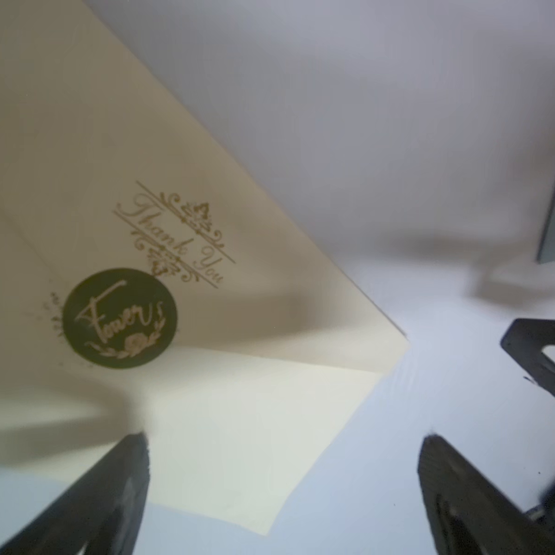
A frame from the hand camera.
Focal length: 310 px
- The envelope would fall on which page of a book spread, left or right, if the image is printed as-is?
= left
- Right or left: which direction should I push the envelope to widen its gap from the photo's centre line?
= left
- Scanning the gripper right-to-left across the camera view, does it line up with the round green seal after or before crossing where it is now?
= after
